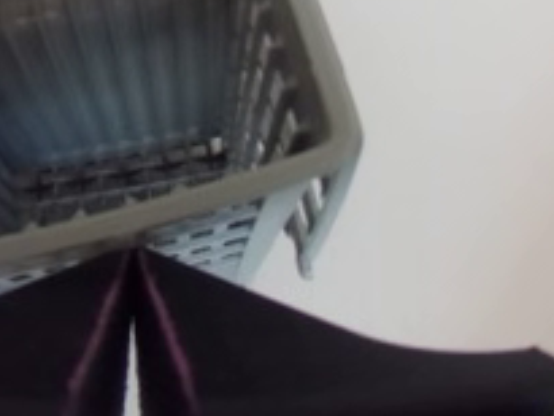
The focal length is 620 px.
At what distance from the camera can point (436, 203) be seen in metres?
0.211

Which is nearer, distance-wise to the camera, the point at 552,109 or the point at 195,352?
the point at 195,352

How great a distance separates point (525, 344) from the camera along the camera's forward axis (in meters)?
0.200

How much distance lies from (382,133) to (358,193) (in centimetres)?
2.4

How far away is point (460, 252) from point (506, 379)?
6.55 inches

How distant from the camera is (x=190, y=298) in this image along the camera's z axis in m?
0.076

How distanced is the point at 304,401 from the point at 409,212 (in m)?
0.171

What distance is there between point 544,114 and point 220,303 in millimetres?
195

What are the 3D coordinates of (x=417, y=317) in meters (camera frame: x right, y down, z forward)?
(0.047, 0.037, 0.199)

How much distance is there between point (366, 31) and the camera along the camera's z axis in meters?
0.229

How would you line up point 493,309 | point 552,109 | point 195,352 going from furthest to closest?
point 552,109 → point 493,309 → point 195,352

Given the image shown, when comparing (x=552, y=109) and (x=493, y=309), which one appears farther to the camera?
(x=552, y=109)

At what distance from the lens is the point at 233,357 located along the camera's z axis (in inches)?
2.33

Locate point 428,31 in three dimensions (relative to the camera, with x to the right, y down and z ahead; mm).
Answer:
(62, -67, 232)

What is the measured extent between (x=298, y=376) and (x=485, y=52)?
20.9cm

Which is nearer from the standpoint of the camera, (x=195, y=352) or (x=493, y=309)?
(x=195, y=352)

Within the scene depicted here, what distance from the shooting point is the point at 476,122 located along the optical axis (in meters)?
0.222

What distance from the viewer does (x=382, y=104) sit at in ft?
0.720

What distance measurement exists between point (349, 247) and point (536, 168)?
80mm

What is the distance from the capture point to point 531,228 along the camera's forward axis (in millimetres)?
212

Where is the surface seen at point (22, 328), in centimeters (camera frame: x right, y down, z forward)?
(-2.7, 1.4, 6.3)

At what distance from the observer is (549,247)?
211 millimetres

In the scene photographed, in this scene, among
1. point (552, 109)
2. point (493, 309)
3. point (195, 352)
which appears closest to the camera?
point (195, 352)
